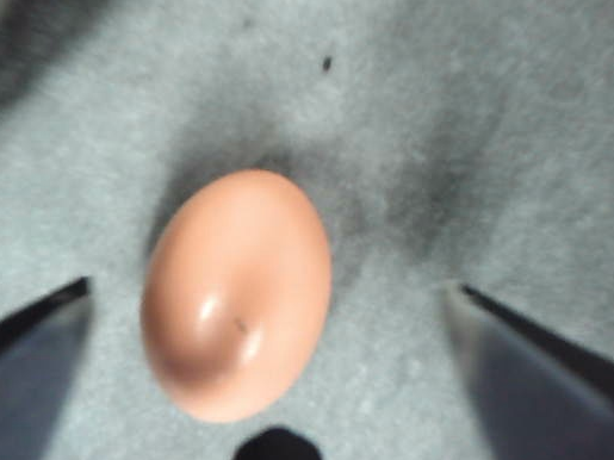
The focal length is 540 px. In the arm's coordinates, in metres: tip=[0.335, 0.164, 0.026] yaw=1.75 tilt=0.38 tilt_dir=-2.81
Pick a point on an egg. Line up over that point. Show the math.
Egg: pixel (237, 293)
Spot straight below the gripper: (268, 290)
Gap right in the picture ≈ -0.006 m
Gap up in the picture ≈ 0.002 m
Picture right, in the arm's axes = (cos(yaw), sin(yaw)) = (cos(1.75), sin(1.75)) = (-0.178, 0.984)
Picture up, in the arm's axes = (-sin(yaw), cos(yaw)) = (-0.984, -0.178)
Move = gap right × picture right + gap up × picture up = -0.006 × (-0.178, 0.984) + 0.002 × (-0.984, -0.178) = (-0.001, -0.006) m
Goal = tip + move = (0.335, 0.164) + (-0.001, -0.006) = (0.334, 0.158) m
Length of the move = √((-0.001)² + (-0.006)²) = 0.006 m
Lined up before moving (within 0.02 m)? 0.006 < 0.02, so yes
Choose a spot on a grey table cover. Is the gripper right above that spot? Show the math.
Grey table cover: pixel (451, 81)
Spot straight below the gripper: (268, 290)
Gap right in the picture ≈ 0.047 m
Gap up in the picture ≈ 0.054 m
Picture right, in the arm's axes = (cos(yaw), sin(yaw)) = (cos(1.75), sin(1.75)) = (-0.178, 0.984)
Picture up, in the arm's axes = (-sin(yaw), cos(yaw)) = (-0.984, -0.178)
Move = gap right × picture right + gap up × picture up = 0.047 × (-0.178, 0.984) + 0.054 × (-0.984, -0.178) = (-0.062, 0.037) m
Goal = tip + move = (0.335, 0.164) + (-0.062, 0.037) = (0.273, 0.201) m
Length of the move = √((-0.062)² + 0.037²) = 0.072 m
Lined up (within 0.02 m)? 0.072 ≥ 0.02, so no
